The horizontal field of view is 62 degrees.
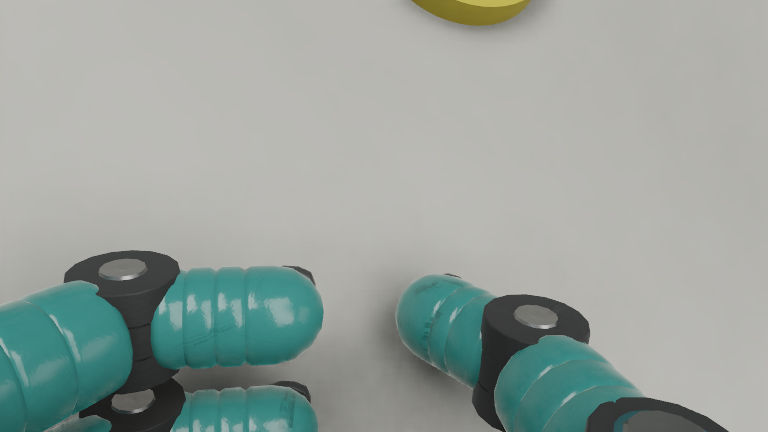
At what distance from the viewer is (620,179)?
165 millimetres

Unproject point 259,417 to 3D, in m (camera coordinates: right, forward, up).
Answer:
(-0.020, 0.103, -0.032)

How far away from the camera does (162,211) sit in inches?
5.16

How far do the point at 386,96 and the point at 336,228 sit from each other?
0.037 m

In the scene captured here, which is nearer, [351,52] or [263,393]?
[263,393]

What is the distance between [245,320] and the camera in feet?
0.307

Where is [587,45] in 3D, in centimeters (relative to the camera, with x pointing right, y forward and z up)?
(5.7, 17.7, 4.7)

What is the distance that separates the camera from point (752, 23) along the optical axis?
19.9cm

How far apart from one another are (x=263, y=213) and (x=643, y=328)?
0.306ft

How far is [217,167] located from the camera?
13.7 cm

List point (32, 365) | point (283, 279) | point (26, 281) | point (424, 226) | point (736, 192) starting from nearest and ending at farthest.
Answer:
point (32, 365)
point (283, 279)
point (26, 281)
point (424, 226)
point (736, 192)

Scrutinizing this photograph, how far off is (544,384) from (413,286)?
0.037 meters

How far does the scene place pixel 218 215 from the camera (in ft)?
0.439

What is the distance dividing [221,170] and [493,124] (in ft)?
0.222

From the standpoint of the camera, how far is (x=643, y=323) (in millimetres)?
153

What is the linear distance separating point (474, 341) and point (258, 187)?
0.058 meters

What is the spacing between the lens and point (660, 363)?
0.150 m

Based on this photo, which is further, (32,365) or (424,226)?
(424,226)

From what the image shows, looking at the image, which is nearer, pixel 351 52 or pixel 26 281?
pixel 26 281

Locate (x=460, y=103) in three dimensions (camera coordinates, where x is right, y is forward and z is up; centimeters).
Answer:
(1.9, 15.9, 2.8)

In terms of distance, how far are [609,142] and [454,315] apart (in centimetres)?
7.9

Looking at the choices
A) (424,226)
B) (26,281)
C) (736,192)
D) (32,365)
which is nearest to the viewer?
(32,365)

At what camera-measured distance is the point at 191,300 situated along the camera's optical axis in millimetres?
92
